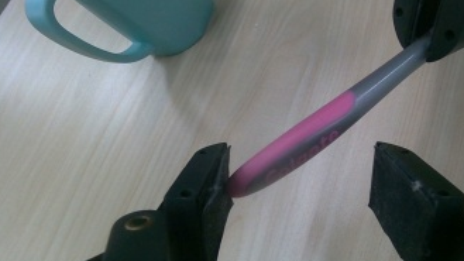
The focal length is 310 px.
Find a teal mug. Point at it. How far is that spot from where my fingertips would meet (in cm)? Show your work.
Where the fingertips would meet: at (298, 167), depth ≈ 11.4 cm
Teal mug: at (154, 9), depth ≈ 20.1 cm
Ahead = object depth - fingertip depth = 20.1 - 11.4 = 8.7 cm
Right of the fingertips ≈ -8.7 cm
Down from the fingertips ≈ -9.8 cm
Total distance = √(ahead² + right² + down²) = √(8.7² + (-8.7)² + (-9.8)²) = 15.7 cm
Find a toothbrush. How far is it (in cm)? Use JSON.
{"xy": [316, 131], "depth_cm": 9.0}
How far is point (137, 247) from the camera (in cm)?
6.0
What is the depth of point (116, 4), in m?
0.187
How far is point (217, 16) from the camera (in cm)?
24.4
